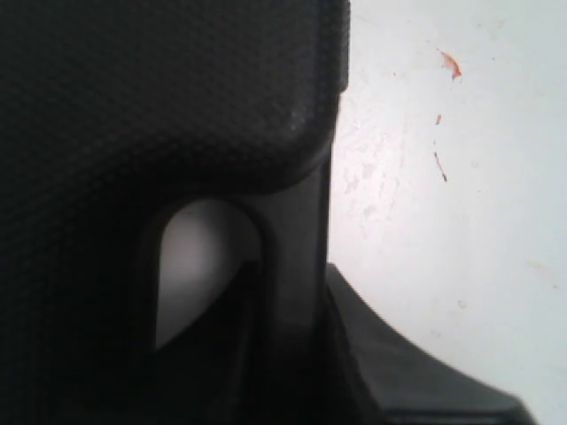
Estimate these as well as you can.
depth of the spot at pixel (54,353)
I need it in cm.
7.0 centimetres
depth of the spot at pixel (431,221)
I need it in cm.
13.1 centimetres
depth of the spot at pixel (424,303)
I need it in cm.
13.0 centimetres
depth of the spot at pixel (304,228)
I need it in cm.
8.9 centimetres
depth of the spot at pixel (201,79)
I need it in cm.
6.8 centimetres
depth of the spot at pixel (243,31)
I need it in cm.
6.9 centimetres
